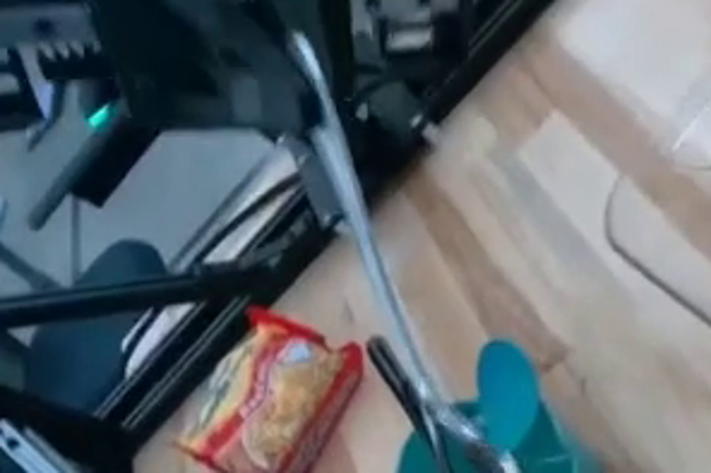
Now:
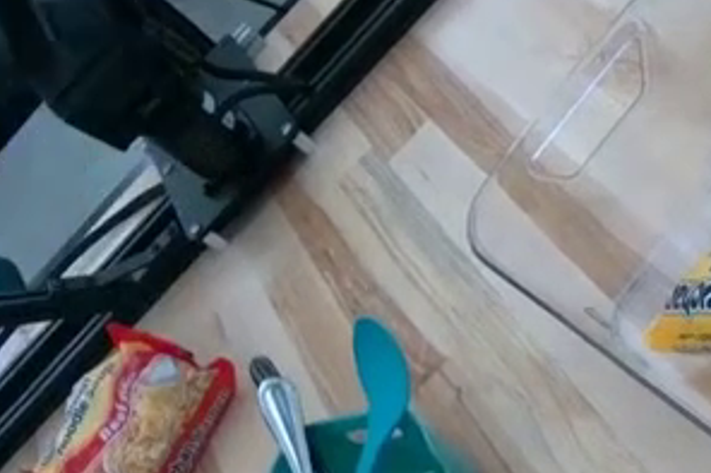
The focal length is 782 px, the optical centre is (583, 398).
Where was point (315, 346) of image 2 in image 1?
[440, 333]
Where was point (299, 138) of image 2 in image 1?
[427, 129]
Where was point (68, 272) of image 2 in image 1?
[209, 257]
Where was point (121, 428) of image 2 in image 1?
[259, 406]
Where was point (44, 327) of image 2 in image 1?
[189, 309]
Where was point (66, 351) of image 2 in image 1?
[208, 331]
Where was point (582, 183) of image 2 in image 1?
out of view
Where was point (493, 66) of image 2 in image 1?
[622, 56]
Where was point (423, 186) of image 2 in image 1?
[550, 177]
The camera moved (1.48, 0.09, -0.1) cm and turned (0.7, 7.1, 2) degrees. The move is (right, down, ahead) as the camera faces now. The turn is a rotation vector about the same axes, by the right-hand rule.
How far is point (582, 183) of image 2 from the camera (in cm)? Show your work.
Same point in image 1: out of view, so can't triangulate
Estimated depth ≈ 46.2 cm
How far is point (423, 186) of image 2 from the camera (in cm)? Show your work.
Same point in image 1: (550, 177)
Lens distortion: small
Without the rotation = (550, 177) rotated by (-0.7, -7.1, -2) degrees = (445, 187)
Shift in x = 445 - 423 = 22 px
Pixels from centre = 445 - 583 = -138 px
Depth = (focal length × move right - pixels from centre × move ahead) / shift = (782 × 1.48 - (-138) × (-0.1)) / 22 = (1157.36 - 13.8) / 22 = 1143.56 / 22 = 52.0 cm
